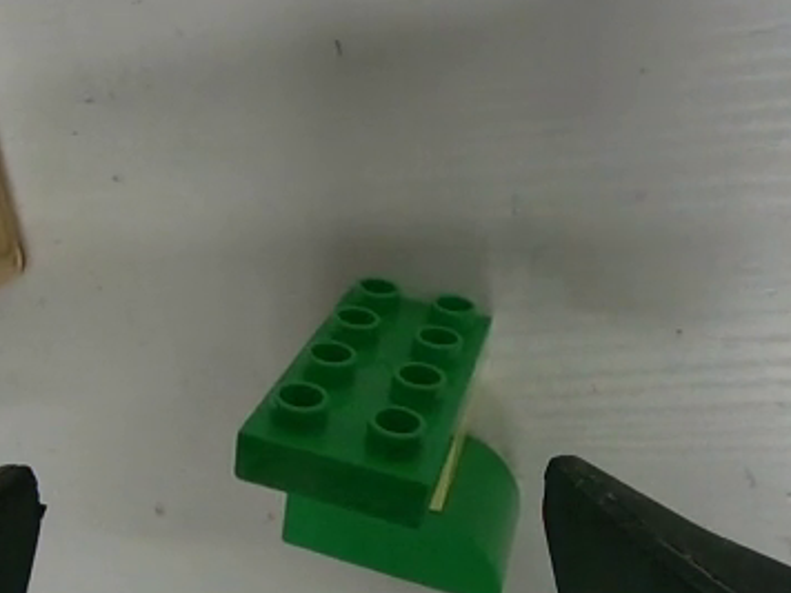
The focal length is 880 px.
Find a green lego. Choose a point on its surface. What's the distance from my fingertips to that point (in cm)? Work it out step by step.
Where the fingertips would meet: pixel (288, 480), depth: about 14.9 cm
Green lego: pixel (352, 431), depth: about 14.1 cm
Forward = object depth - fingertip depth = 14.1 - 14.9 = -0.8 cm
Right of the fingertips: about 1.0 cm
Down from the fingertips: about -0.9 cm
Straight-line distance = sqrt(forward^2 + right^2 + down^2) = sqrt((-0.8)^2 + 1.0^2 + (-0.9)^2) = 1.6 cm
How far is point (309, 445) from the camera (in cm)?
13.7
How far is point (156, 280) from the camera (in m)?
0.206
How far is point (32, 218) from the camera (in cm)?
21.0
